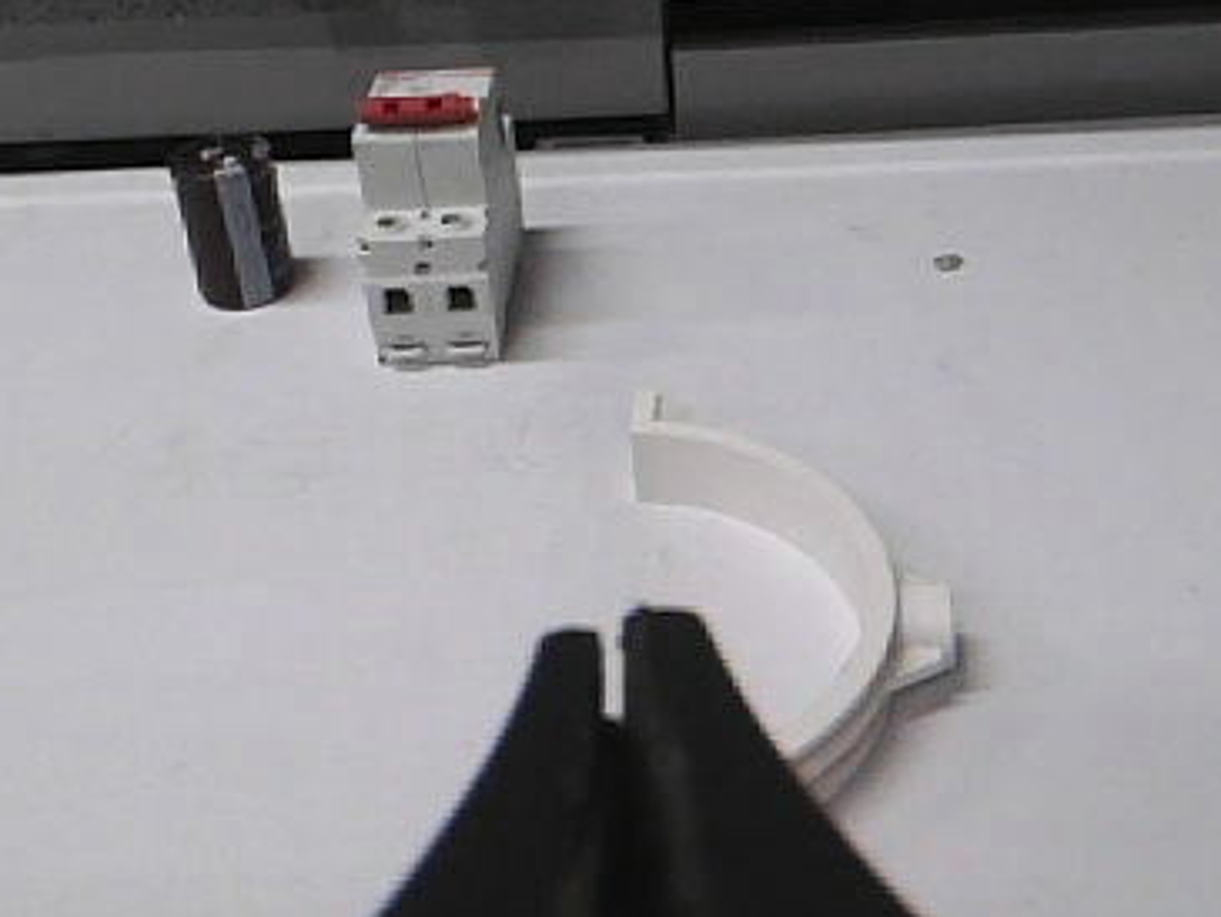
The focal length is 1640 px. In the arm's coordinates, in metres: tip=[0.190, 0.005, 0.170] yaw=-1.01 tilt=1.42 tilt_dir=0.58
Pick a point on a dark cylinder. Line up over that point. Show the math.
Dark cylinder: pixel (225, 179)
Spot straight below the gripper: below the image
Error right in the image ≈ -0.128 m
Error up in the image ≈ 0.352 m
Image right, in the arm's axes = (cos(yaw), sin(yaw)) = (cos(-1.01), sin(-1.01)) = (0.532, -0.847)
Image up, in the arm's axes = (-sin(yaw), cos(yaw)) = (0.847, 0.532)
Move = error right * image right + error up * image up = -0.128 * (0.532, -0.847) + 0.352 * (0.847, 0.532) = (0.230, 0.296) m
New position = tip + move = (0.190, 0.005) + (0.230, 0.296) = (0.420, 0.301) m
Length of the move = sqrt(0.230^2 + 0.296^2) = 0.375 m
Already lined up (within 0.02 m)? 0.375 >= 0.02, so no
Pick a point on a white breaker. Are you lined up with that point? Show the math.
White breaker: pixel (433, 135)
Spot straight below the gripper: below the image
Error right in the image ≈ -0.061 m
Error up in the image ≈ 0.325 m
Image right, in the arm's axes = (cos(yaw), sin(yaw)) = (cos(-1.01), sin(-1.01)) = (0.532, -0.847)
Image up, in the arm's axes = (-sin(yaw), cos(yaw)) = (0.847, 0.532)
Move = error right * image right + error up * image up = -0.061 * (0.532, -0.847) + 0.325 * (0.847, 0.532) = (0.243, 0.225) m
New position = tip + move = (0.190, 0.005) + (0.243, 0.225) = (0.433, 0.230) m
Length of the move = sqrt(0.243^2 + 0.225^2) = 0.331 m
Lined up (within 0.02 m)? 0.331 >= 0.02, so no
